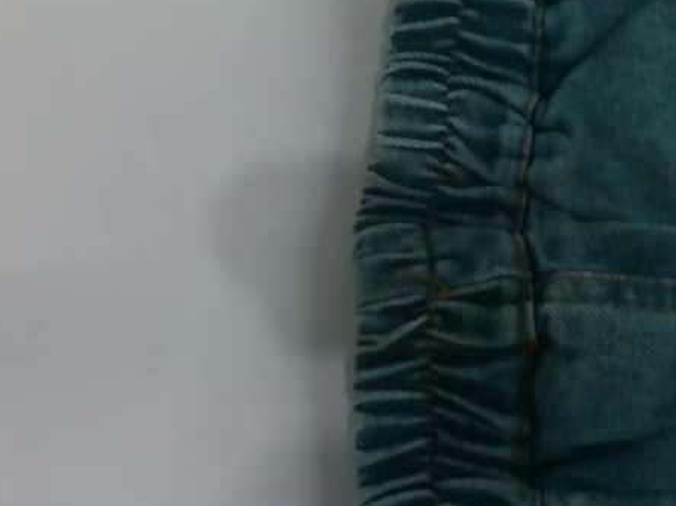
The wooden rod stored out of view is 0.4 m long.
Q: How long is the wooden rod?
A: 0.4 m
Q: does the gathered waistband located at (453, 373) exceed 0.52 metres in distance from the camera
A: No.
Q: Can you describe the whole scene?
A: A blue garment with a gathered, stitched edge lies on the right side of the view. The left side is a plain, pale grey-white surface with soft shadows on it. The picture is slightly blurry and dim.
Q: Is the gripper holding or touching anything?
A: No gripper fingers are visible in the photo, so nothing can be seen being held or touched.
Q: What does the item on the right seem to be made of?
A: It seems to be made of denim.
